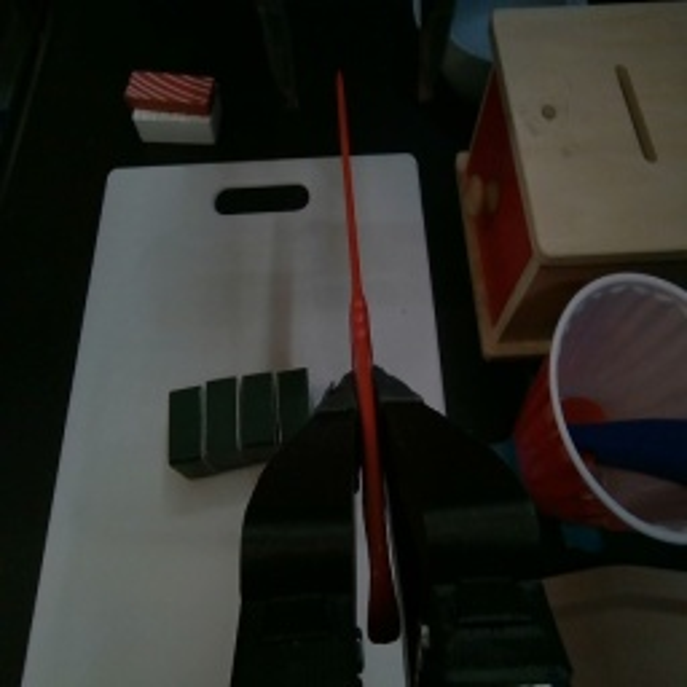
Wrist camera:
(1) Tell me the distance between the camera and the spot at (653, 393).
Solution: 25.1 cm
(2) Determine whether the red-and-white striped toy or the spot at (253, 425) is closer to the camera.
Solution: the spot at (253, 425)
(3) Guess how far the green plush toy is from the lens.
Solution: not found
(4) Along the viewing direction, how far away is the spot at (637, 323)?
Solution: 23.8 cm
